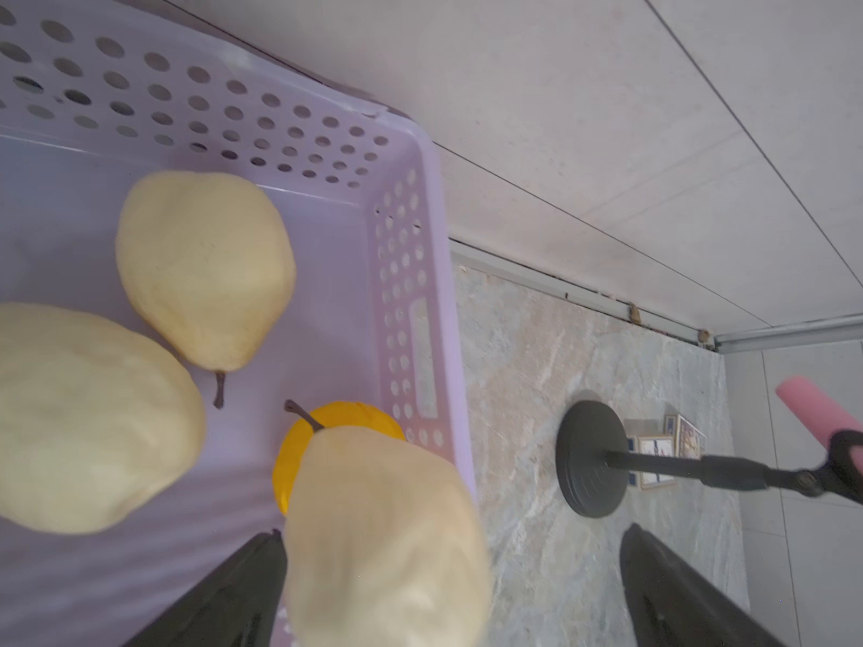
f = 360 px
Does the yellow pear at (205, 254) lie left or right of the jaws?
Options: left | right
left
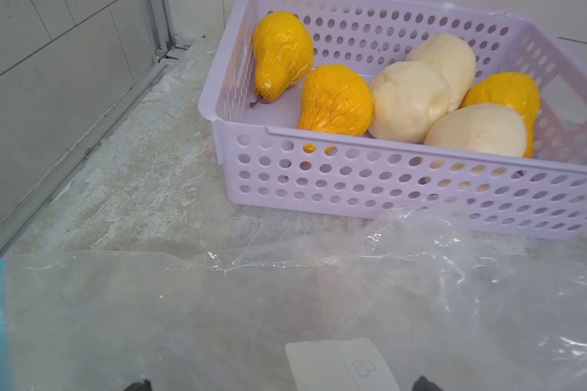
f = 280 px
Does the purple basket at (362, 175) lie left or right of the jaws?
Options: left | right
right
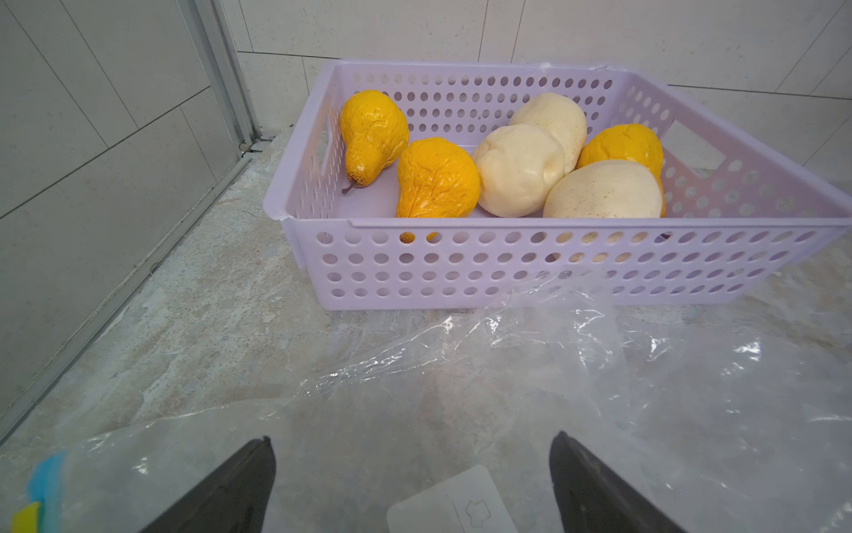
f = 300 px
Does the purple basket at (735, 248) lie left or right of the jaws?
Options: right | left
right
